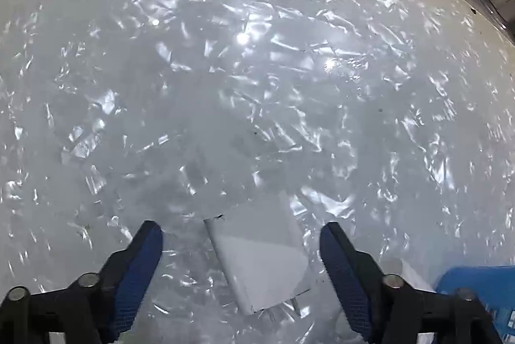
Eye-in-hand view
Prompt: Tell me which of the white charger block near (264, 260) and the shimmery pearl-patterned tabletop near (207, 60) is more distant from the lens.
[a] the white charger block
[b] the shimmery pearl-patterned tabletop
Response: [b] the shimmery pearl-patterned tabletop

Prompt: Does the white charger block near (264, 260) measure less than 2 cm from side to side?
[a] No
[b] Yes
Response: [a] No

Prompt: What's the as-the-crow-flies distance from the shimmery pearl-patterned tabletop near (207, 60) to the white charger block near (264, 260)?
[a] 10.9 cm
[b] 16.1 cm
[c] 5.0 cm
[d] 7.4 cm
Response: [a] 10.9 cm

